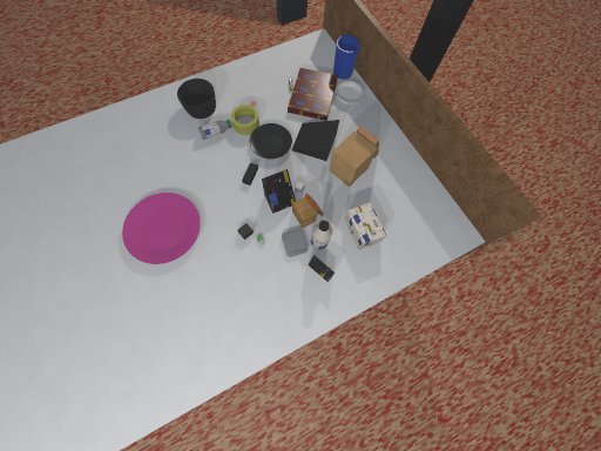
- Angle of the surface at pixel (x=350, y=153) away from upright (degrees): 89
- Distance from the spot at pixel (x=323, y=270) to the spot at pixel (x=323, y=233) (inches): 5.3
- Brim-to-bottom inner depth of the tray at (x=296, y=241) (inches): 0.4
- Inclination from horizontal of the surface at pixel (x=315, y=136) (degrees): 29
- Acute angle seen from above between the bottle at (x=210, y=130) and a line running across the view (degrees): 25
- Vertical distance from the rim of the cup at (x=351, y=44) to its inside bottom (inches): 5.0
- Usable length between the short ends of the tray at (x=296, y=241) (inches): 3.0
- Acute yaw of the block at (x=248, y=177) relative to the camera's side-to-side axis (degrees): 70
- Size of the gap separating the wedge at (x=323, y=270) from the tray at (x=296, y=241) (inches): 1.3
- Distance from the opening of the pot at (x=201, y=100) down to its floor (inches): 2.9
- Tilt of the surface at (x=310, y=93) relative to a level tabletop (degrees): 0
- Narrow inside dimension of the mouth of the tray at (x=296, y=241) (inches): 2.6
